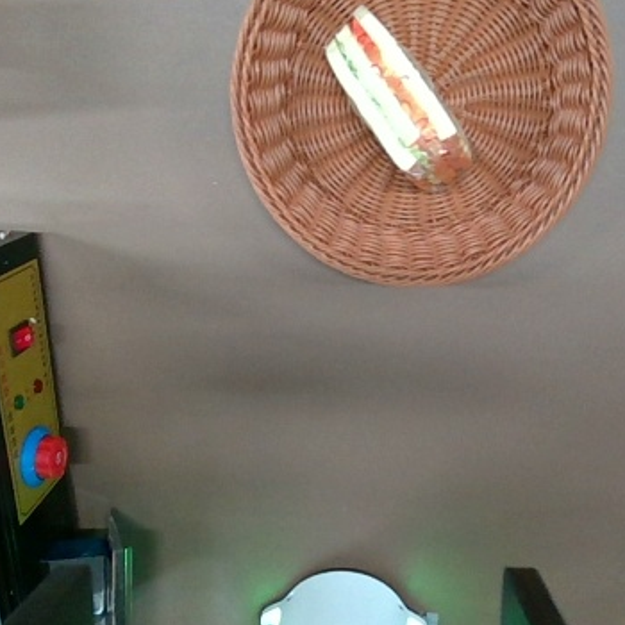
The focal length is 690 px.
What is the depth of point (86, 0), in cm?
57.4
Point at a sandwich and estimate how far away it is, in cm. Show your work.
Position in the image: (395, 97)
Opposite edges: (342, 25), (449, 177)
Apparent span = sqrt((449 - 342)**2 + (177 - 25)**2) = 186 px
Real span ~ 14.1 cm
Depth = focal length * real span / apparent span = 690 * 14.1 / 186 = 52.3 cm
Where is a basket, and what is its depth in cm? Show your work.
Position in the image: (315, 220)
Opposite edges: (231, 101), (609, 101)
Apparent span = 609 - 231 = 378 px
Real span ~ 29.2 cm
Depth = focal length * real span / apparent span = 690 * 29.2 / 378 = 53.3 cm
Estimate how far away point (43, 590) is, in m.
0.133
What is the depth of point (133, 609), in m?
0.811
